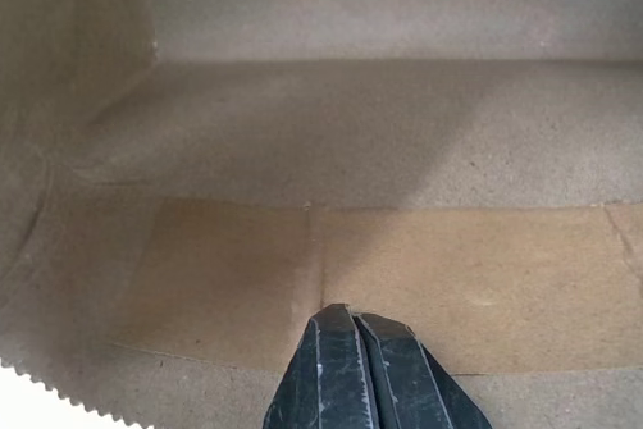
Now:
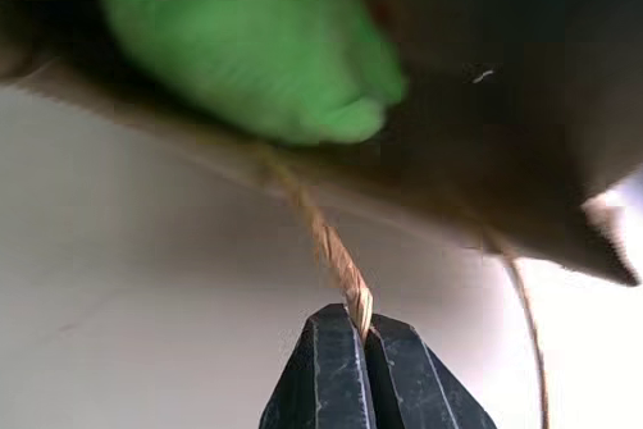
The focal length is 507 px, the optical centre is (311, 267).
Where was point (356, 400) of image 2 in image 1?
on the gripper
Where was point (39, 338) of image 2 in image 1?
out of view
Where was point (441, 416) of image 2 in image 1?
on the gripper
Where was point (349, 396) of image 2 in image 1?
on the gripper
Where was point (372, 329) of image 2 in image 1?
on the gripper
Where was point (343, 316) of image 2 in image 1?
on the gripper
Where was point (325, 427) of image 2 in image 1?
on the gripper
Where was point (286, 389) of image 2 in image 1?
on the gripper
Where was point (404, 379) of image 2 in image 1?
on the gripper
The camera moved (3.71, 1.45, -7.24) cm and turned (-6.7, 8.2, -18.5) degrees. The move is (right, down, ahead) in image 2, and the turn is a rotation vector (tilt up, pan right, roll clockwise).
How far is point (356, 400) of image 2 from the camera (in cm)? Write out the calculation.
Match in image 1: it moves with the camera, so can't triangulate
Depth by eye ≈ 6.5 cm
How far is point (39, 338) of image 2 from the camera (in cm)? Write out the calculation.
Match in image 1: out of view, so can't triangulate
Depth by eye ≈ 14.0 cm
